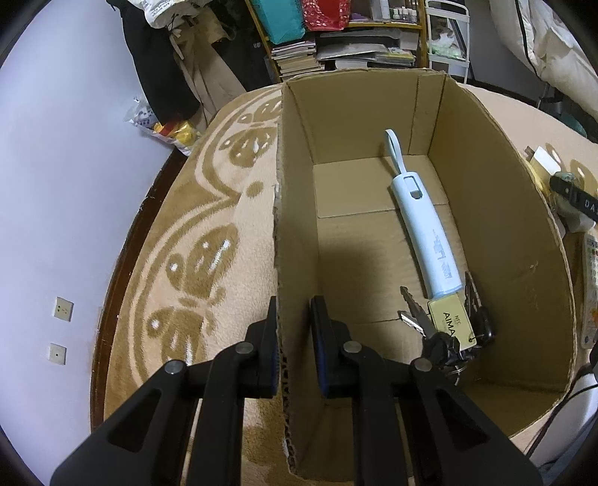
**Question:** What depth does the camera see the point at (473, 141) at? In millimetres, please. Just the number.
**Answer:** 126

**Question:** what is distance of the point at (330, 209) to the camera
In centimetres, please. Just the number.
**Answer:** 22.0

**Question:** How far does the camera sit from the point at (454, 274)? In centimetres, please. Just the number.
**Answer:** 14.0

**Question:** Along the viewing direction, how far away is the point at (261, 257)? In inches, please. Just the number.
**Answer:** 9.0

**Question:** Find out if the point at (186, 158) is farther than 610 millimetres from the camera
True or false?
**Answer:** true

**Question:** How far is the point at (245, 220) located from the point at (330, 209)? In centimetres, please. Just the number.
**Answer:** 9.8

